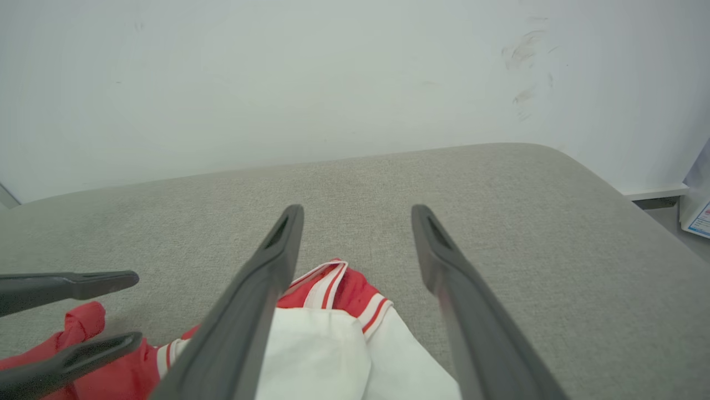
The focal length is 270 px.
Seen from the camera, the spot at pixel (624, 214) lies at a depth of 28.8 cm.
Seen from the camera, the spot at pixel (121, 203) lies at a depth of 43.1 cm.
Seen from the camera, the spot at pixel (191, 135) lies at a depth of 61.6 cm.
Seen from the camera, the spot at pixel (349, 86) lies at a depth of 55.6 cm.
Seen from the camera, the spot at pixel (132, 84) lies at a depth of 55.6 cm.
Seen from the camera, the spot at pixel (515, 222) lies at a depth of 28.7 cm.
